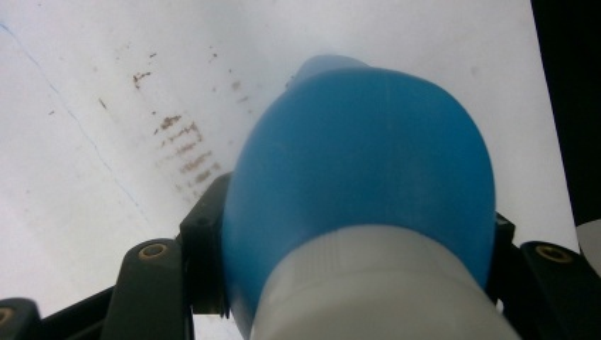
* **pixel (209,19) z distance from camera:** 19 centimetres.
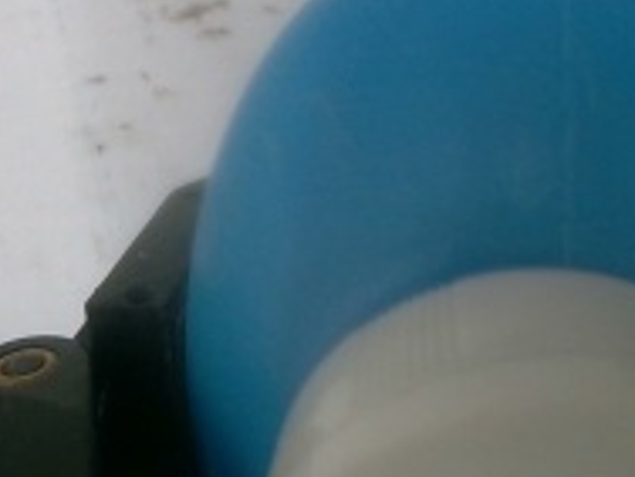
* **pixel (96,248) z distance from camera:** 37 centimetres.
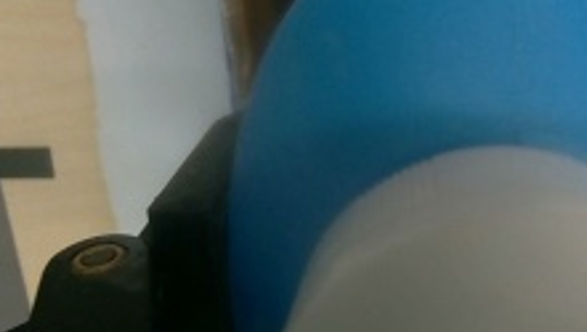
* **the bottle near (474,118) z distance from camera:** 8 centimetres.
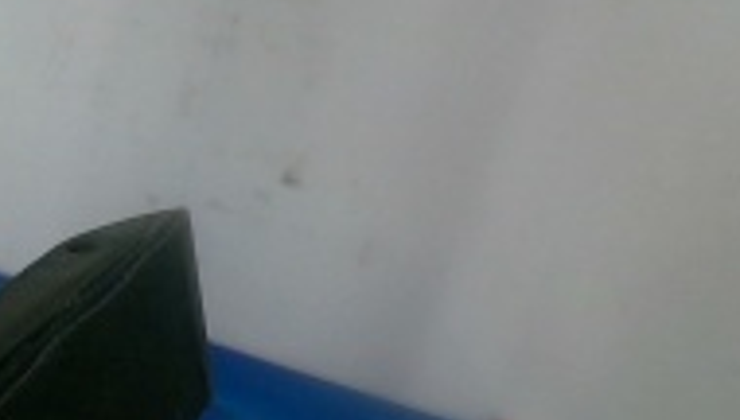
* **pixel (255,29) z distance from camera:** 33 centimetres.
